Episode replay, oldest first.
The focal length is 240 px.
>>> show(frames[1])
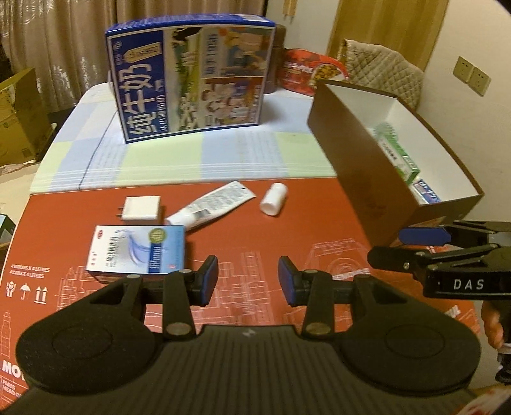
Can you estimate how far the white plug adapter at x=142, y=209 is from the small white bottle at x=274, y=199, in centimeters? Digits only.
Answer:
18.3
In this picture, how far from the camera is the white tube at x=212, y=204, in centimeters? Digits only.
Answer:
33.5
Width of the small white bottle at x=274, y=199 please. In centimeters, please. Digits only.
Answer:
3.1
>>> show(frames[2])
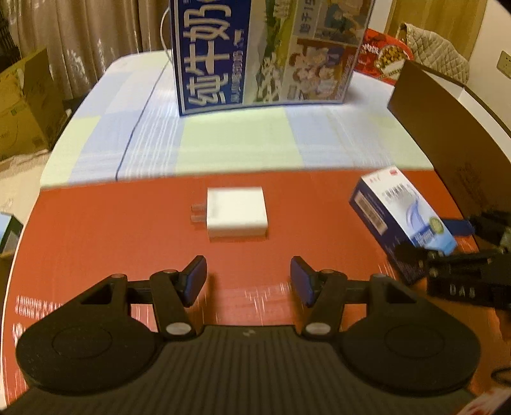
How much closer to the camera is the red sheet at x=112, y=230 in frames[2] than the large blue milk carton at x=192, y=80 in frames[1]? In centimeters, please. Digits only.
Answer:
15.3
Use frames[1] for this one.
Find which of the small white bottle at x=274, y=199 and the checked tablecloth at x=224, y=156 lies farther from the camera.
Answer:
checked tablecloth
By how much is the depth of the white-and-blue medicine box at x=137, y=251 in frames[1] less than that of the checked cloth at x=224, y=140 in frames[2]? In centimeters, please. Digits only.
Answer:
4.6
